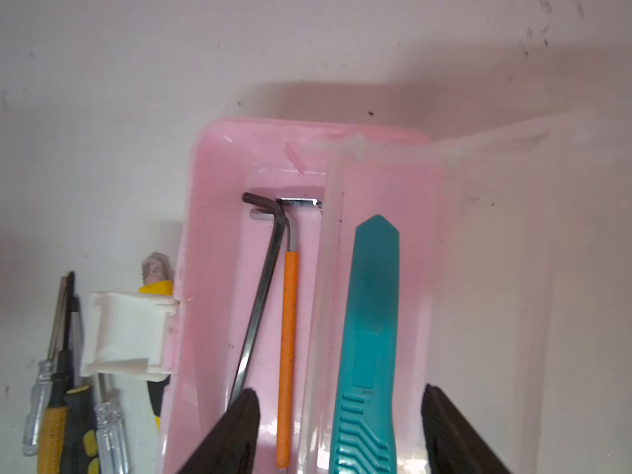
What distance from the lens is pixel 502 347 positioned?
21.1cm

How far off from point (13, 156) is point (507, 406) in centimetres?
49.3

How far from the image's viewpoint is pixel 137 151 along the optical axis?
280 millimetres

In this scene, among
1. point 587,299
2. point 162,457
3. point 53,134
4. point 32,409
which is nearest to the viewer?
point 162,457

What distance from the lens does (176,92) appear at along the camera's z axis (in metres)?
0.276

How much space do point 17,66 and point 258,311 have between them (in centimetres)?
33.9

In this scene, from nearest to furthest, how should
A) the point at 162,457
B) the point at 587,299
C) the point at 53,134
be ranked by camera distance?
the point at 162,457 → the point at 587,299 → the point at 53,134

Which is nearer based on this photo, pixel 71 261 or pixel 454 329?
pixel 454 329

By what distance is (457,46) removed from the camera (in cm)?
23.1

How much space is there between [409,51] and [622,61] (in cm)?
16.2

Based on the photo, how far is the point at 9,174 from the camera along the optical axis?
30.4 cm

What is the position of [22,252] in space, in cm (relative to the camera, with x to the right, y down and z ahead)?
(-28.0, 1.4, 29.6)

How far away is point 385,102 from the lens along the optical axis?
0.786 feet

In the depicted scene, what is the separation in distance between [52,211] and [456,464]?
14.57 inches

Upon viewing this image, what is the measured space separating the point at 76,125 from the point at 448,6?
1.159ft

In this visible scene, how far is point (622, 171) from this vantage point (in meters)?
0.203

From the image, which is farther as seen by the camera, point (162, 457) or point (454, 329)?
point (454, 329)

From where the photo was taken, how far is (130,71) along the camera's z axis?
286mm

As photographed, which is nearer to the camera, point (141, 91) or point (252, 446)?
point (252, 446)

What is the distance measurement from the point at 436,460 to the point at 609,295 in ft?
0.729

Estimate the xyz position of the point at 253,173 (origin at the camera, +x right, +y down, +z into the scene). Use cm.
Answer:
(-5.3, -5.1, 25.5)

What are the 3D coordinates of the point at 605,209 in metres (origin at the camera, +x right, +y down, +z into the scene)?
(0.220, -0.020, 0.203)

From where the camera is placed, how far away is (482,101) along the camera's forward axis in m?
0.225
